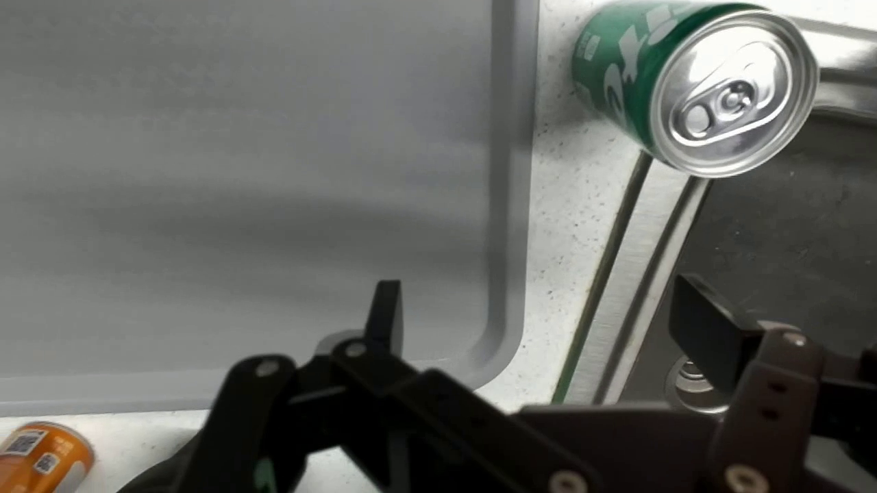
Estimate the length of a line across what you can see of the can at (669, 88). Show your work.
Actual size ≈ 10.2 cm
Endpoints: (575, 86), (814, 92)
Size in the image = sqrt((814 - 575)^2 + (92 - 86)^2) = 239 px
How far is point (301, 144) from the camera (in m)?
0.267
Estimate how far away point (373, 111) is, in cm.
26.1
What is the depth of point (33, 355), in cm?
32.1
